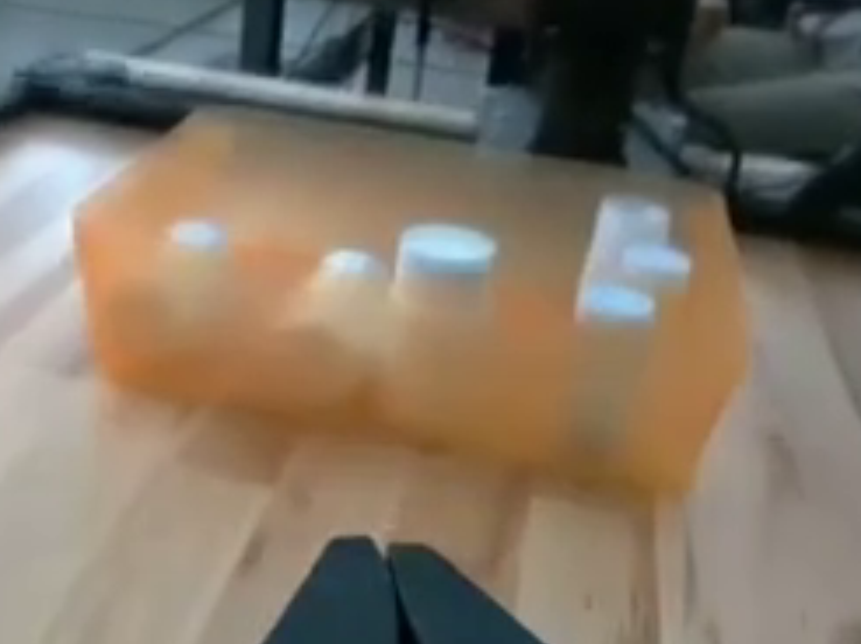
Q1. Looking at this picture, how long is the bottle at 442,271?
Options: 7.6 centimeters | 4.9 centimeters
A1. 7.6 centimeters

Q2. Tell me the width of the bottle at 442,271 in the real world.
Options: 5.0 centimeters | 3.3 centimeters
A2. 3.3 centimeters

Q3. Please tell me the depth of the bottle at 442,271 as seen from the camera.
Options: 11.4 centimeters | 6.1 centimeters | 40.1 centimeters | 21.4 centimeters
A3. 40.1 centimeters

